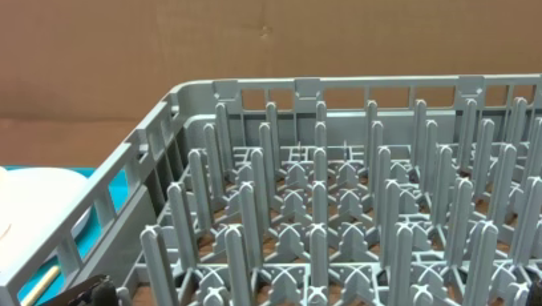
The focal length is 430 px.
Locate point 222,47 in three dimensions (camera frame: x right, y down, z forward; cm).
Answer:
(-6.5, -14.6, 60.3)

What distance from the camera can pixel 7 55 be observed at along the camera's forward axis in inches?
26.68

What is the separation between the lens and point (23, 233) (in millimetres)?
425

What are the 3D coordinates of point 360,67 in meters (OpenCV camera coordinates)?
(0.124, -0.117, 0.577)

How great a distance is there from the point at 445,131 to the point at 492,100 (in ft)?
0.21

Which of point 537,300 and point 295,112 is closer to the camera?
point 537,300

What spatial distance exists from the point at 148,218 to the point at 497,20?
47.2 centimetres

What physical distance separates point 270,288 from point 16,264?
16.9 cm

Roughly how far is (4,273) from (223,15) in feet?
1.41

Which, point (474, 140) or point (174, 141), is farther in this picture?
point (474, 140)

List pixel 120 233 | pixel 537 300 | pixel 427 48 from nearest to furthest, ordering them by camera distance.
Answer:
pixel 537 300 < pixel 120 233 < pixel 427 48

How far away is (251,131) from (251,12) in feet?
0.55

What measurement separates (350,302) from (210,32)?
0.42 m

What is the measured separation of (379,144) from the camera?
1.482 ft

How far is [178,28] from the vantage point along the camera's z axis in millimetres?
604

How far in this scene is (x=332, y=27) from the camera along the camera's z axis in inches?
22.07

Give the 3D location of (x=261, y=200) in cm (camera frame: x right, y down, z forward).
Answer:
(-0.8, 4.4, 40.7)

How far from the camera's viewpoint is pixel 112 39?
24.87 inches

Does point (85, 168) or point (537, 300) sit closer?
point (537, 300)

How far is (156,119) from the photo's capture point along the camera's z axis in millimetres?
423

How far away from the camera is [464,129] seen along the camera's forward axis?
474 mm

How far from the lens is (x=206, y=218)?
397 millimetres

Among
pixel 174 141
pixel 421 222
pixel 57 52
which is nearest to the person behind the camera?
pixel 421 222
